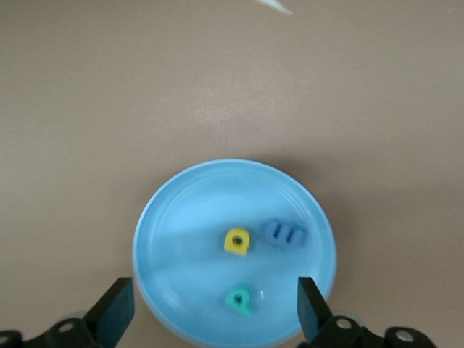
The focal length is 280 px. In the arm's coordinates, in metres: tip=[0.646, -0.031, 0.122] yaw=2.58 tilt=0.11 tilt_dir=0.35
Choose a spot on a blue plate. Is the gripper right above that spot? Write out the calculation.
Blue plate: at (167, 217)
Going straight down, the gripper lands at: (232, 216)
Offset right in the picture ≈ -0.065 m
Offset up in the picture ≈ 0.002 m
Picture right, in the arm's axes = (cos(yaw), sin(yaw)) = (cos(2.58), sin(2.58)) = (-0.846, 0.533)
Picture up, in the arm's axes = (-sin(yaw), cos(yaw)) = (-0.533, -0.846)
Move = offset right × picture right + offset up × picture up = -0.065 × (-0.846, 0.533) + 0.002 × (-0.533, -0.846) = (0.054, -0.036) m
Goal = tip + move = (0.646, -0.031) + (0.054, -0.036) = (0.700, -0.067) m
Distance to move = √(0.054² + (-0.036)²) = 0.065 m
Lined up (within 0.02 m)? 0.065 ≥ 0.02, so no
